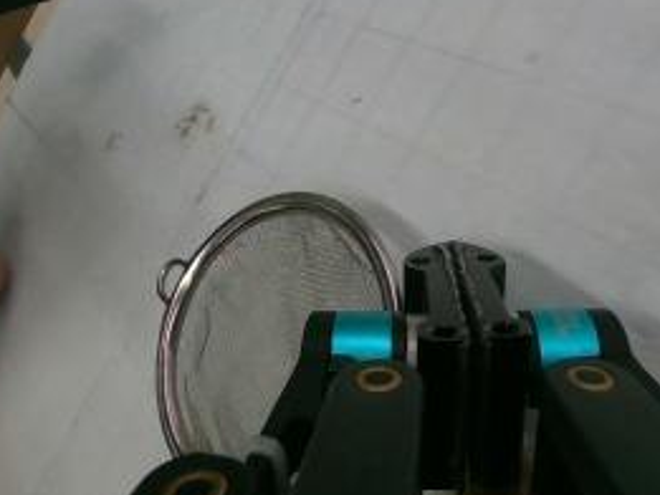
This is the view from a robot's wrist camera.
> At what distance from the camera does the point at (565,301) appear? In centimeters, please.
9.5 centimeters
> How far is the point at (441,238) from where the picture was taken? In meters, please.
0.117 meters
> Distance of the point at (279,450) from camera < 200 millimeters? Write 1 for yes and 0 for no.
1
